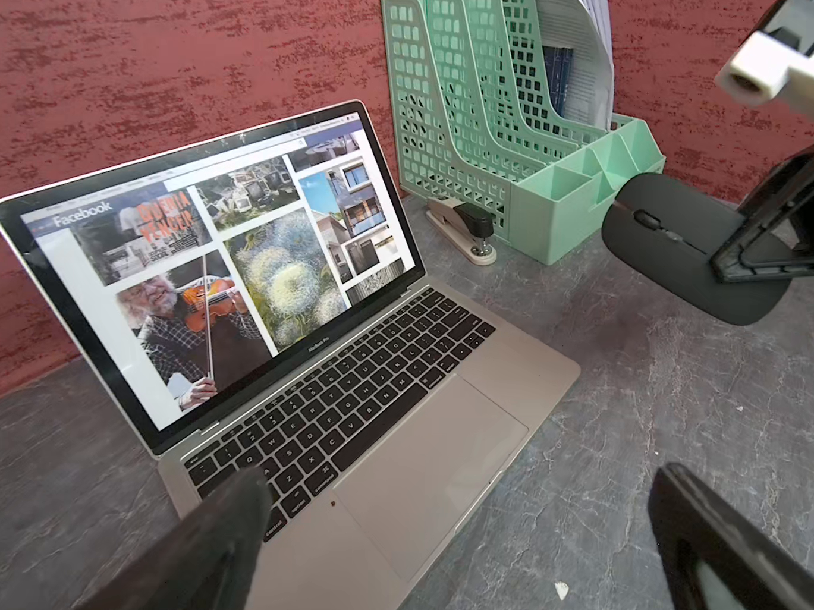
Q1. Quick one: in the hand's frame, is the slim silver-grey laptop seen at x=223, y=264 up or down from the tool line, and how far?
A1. down: 7.8 centimeters

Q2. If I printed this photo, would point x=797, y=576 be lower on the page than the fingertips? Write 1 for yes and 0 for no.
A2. 1

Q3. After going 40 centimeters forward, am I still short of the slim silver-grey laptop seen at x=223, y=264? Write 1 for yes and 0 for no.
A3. 0

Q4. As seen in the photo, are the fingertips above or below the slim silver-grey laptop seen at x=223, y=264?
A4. below

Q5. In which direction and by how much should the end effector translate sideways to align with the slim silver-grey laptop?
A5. left: 20.9 centimeters

